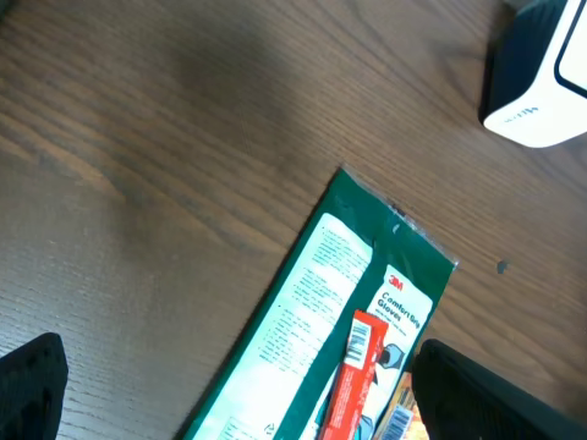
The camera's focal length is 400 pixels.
The green packet at pixel (363, 264) lies ahead of the gripper tips, along the gripper axis, by 19.3 centimetres.
The orange-edged packet at pixel (368, 328) lies ahead of the gripper tips, along the gripper axis, by 16.5 centimetres.
The white scanner lies ahead of the gripper tips, along the gripper axis, by 28.6 centimetres.
The TCP must translate sideways to align with the green packet at pixel (363, 264), by 9.5 centimetres right.
The left-right offset of the orange-edged packet at pixel (368, 328) with respect to the end effector is 9.7 centimetres right.
